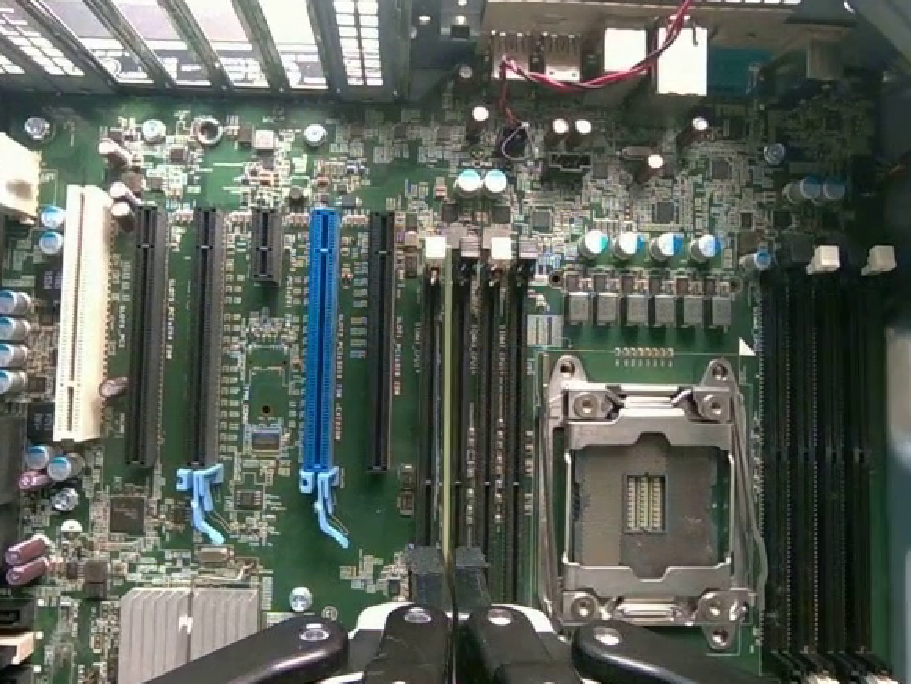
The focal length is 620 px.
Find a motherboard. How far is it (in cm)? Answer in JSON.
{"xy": [328, 339], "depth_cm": 21.3}
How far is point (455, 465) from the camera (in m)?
0.22
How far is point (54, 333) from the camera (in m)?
0.22
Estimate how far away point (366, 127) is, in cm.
22.6
